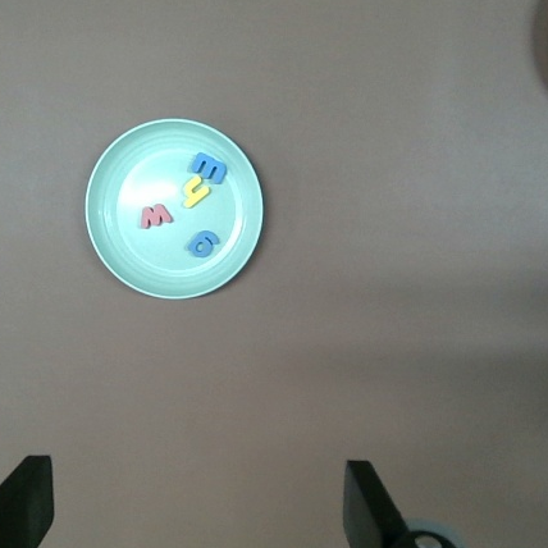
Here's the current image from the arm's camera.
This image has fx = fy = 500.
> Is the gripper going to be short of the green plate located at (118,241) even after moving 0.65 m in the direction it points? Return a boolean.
false
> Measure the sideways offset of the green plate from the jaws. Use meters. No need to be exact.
left 0.12 m
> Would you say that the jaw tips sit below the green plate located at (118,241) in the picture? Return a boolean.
true
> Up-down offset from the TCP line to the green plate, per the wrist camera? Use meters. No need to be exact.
up 0.09 m
